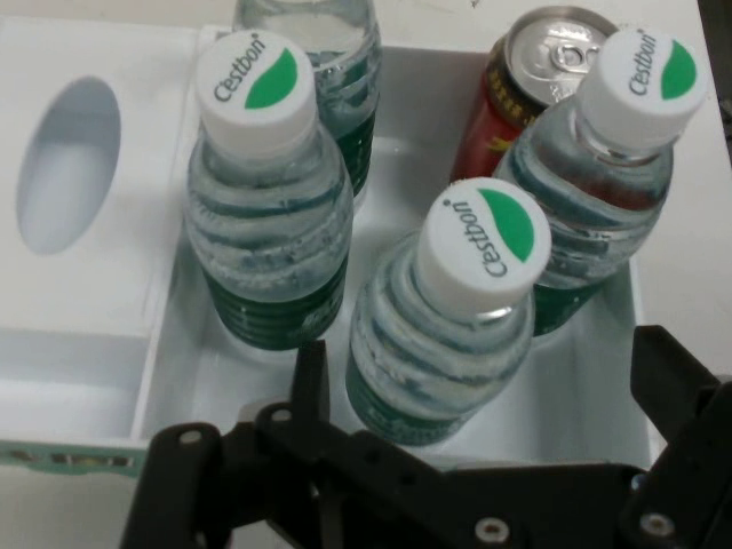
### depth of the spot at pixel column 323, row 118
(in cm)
27.0 centimeters

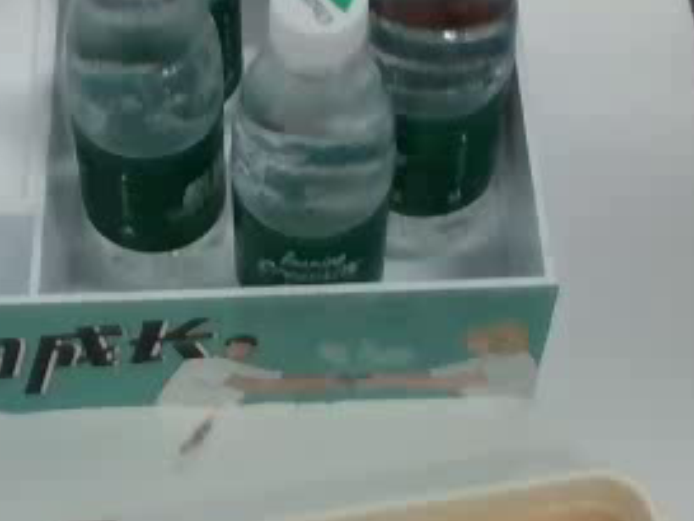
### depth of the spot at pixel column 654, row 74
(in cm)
74.1 centimeters

